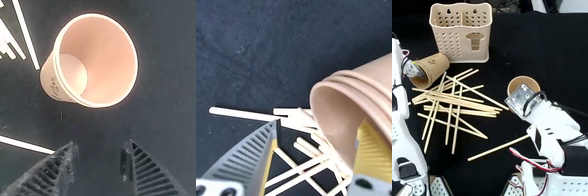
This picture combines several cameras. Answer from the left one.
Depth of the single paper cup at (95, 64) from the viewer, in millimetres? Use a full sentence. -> The z-distance from the camera to the single paper cup at (95, 64) is 266 mm.
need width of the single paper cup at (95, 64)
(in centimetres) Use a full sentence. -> The single paper cup at (95, 64) measures 7.8 cm across.
